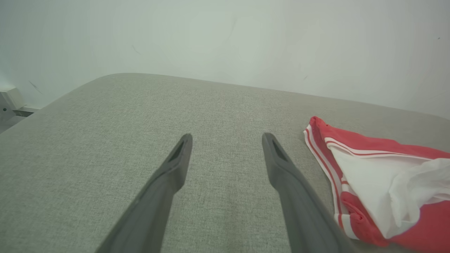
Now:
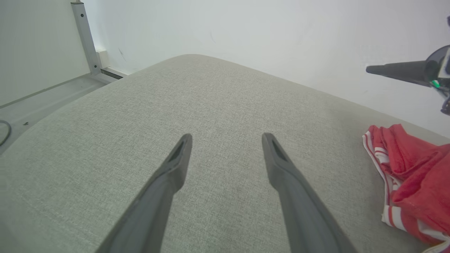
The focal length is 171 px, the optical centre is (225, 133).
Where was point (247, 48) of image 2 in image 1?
[177, 56]
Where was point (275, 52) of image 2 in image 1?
[207, 56]
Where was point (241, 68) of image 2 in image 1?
[170, 81]
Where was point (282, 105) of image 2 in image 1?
[214, 116]
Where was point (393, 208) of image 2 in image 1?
[342, 216]
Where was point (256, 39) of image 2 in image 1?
[184, 45]
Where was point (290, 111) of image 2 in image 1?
[224, 122]
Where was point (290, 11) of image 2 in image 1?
[210, 11]
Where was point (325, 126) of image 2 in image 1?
[263, 130]
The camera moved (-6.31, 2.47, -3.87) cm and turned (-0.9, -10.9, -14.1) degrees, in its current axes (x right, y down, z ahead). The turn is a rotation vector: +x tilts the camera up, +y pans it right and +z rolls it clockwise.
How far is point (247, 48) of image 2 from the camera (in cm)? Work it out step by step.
In image 1: (177, 56)
Lens distortion: small
With the camera's turn undone = (177, 56) rotated by (0.9, 10.9, 14.1) degrees = (230, 49)
Parallax in x = 230 - 247 = -17 px
Pixels from centre = 230 - 225 = 5 px
Depth = (focal length * move right - pixels from centre * move ahead) / parallax = (171 * (-6.31) - 5 * (-3.87)) / (-17) = (-1079.01 - (-19.35)) / (-17) = -1059.66 / (-17) = 62.3 cm
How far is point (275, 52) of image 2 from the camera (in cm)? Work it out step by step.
In image 1: (207, 56)
Lens distortion: small
With the camera's turn undone = (207, 56) rotated by (0.9, 10.9, 14.1) degrees = (259, 54)
Parallax in x = 259 - 275 = -16 px
Pixels from centre = 259 - 225 = 34 px
Depth = (focal length * move right - pixels from centre * move ahead) / parallax = (171 * (-6.31) - 34 * (-3.87)) / (-16) = (-1079.01 - (-131.58)) / (-16) = -947.43 / (-16) = 59.2 cm
